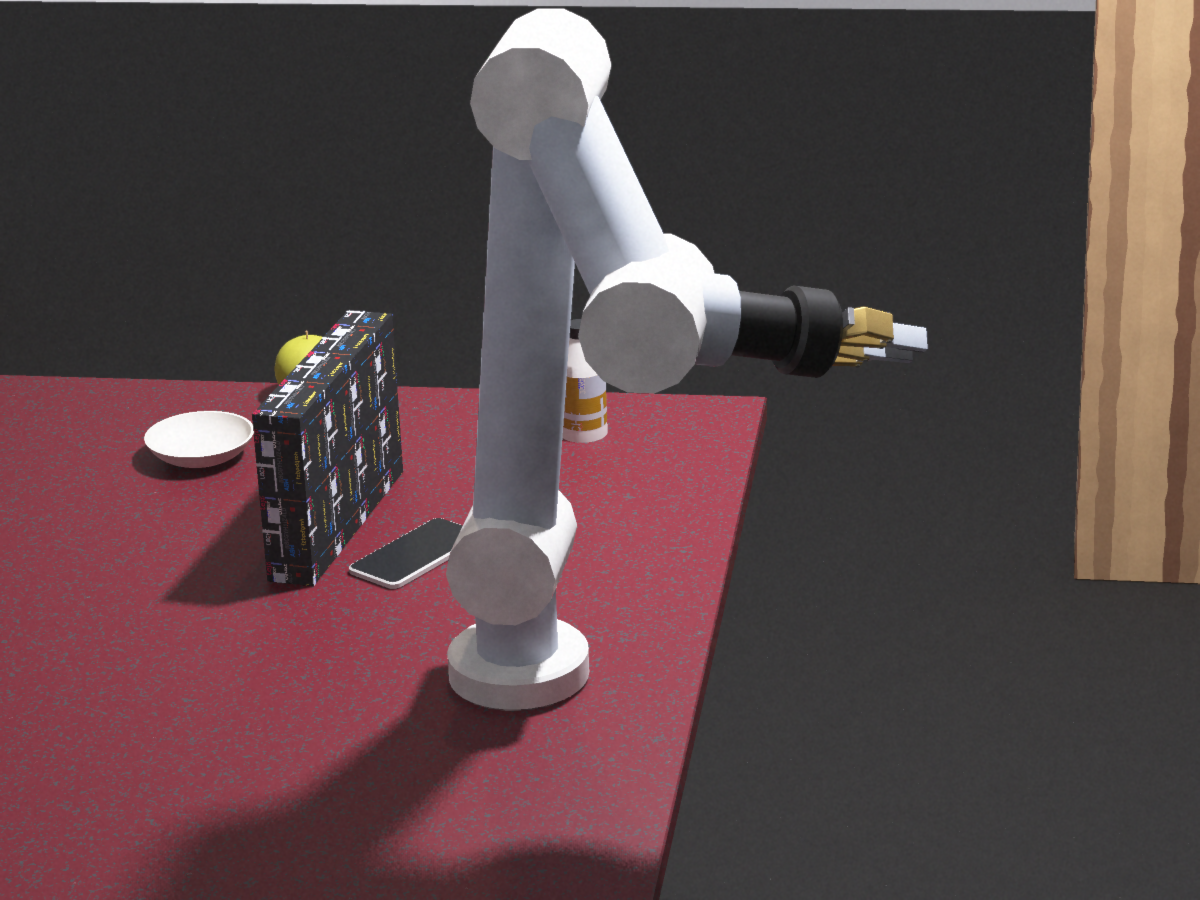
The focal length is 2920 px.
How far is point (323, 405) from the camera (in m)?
3.06
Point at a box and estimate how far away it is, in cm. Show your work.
Position in the image: (328, 447)
Edge pixels: (320, 340), (335, 558)
Apparent size = √((335 - 320)² + (558 - 340)²) = 219 px
Physical size ≈ 23.8 cm
Distance = focal length × physical size / apparent size = 2920 × 23.8 / 219 = 317.3 cm
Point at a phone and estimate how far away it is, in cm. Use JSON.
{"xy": [409, 555], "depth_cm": 312.4}
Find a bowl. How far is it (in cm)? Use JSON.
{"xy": [199, 438], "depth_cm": 341.8}
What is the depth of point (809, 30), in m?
7.54
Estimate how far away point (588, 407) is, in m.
3.37
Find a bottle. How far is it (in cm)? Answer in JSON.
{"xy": [583, 396], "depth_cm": 336.1}
